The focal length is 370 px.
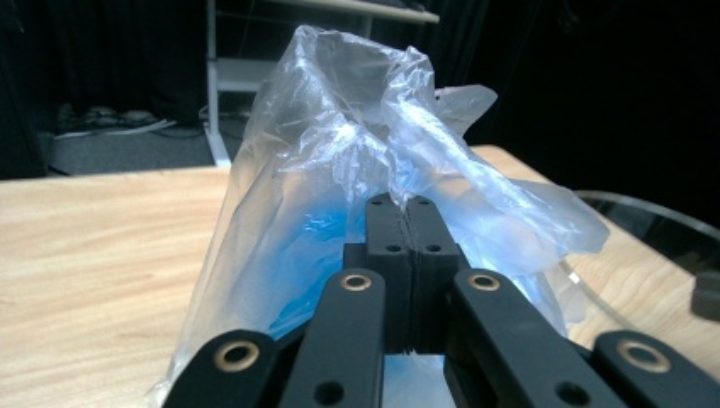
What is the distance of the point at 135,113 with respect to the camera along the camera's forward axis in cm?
182.8

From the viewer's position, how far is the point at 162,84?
174.4 cm

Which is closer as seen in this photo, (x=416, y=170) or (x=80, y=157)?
(x=416, y=170)

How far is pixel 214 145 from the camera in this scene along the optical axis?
66.24 inches

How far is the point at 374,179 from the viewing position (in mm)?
131

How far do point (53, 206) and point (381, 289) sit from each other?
0.431 meters

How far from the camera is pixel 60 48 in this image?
1.573 metres

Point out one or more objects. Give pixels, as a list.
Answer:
- bag (357, 145)

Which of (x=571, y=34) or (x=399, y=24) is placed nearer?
(x=571, y=34)

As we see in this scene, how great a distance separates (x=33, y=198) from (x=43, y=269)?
0.112 meters

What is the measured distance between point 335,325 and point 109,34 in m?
2.071

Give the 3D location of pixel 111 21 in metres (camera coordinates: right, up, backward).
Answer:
(-1.087, 0.801, -1.601)

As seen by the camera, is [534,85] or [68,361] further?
[534,85]

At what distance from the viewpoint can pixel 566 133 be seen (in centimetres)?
134.0

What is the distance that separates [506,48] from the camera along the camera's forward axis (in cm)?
153.7

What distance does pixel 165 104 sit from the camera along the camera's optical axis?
1792mm

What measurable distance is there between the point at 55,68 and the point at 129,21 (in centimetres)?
38.2

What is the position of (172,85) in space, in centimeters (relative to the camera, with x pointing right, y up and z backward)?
(-89.4, 56.4, -175.5)
